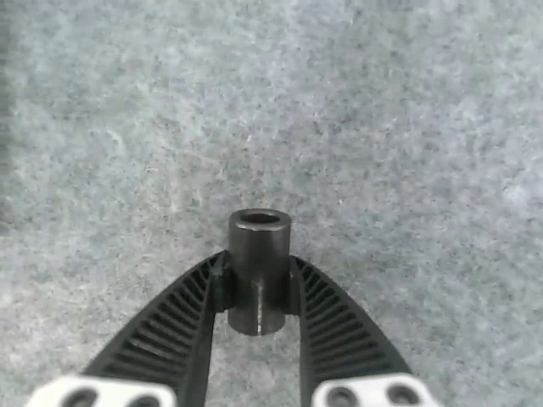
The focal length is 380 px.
Pixel (195, 84) appears at a camera distance of 145 millimeters.
Pixel (50, 61) is at a depth of 147 millimeters.
Going straight from pixel (301, 31) to pixel (195, 84) covers 44 millimeters.
The depth of pixel (301, 31) is 144 millimeters.
Measured from the camera, pixel (67, 205) is 145 millimeters away.
Pixel (456, 188) lies at a distance from pixel (67, 205) of about 145 millimeters.
